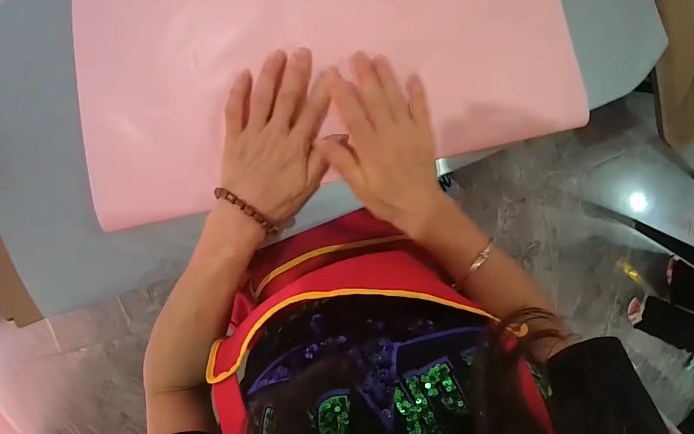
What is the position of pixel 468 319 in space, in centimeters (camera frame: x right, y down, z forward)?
(7.6, 6.6, 21.5)

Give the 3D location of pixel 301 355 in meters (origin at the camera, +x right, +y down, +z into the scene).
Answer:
(-0.031, 0.088, 0.218)

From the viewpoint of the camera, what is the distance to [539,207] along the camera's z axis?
0.962 meters

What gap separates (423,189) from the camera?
0.309 m

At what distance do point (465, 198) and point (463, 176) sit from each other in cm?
6.0

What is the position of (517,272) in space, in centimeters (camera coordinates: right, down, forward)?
(16.9, 5.8, 33.2)

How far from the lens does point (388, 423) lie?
0.189 metres

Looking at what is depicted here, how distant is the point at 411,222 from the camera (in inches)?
12.27

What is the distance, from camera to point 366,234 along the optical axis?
38.1 centimetres

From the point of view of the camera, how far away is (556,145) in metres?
0.894

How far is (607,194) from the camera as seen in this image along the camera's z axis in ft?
3.127

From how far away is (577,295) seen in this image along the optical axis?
110.8cm

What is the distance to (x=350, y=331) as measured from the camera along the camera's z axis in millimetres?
231

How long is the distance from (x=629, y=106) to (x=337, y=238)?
3.543 feet
